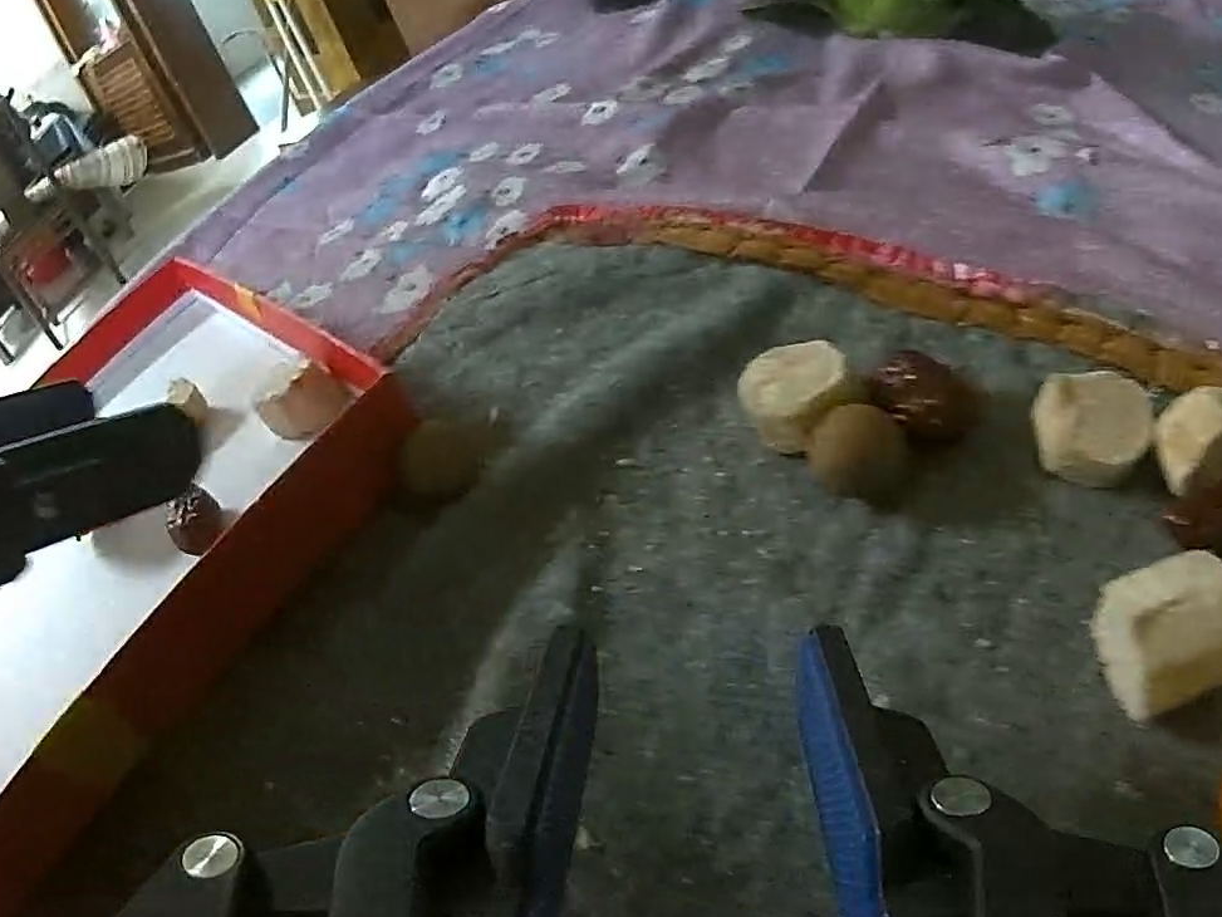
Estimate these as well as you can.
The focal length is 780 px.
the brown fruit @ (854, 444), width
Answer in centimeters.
about 2.3 cm
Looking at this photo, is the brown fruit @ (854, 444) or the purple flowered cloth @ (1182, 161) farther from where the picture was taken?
the purple flowered cloth
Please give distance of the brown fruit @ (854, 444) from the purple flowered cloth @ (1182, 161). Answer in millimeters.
about 173 mm
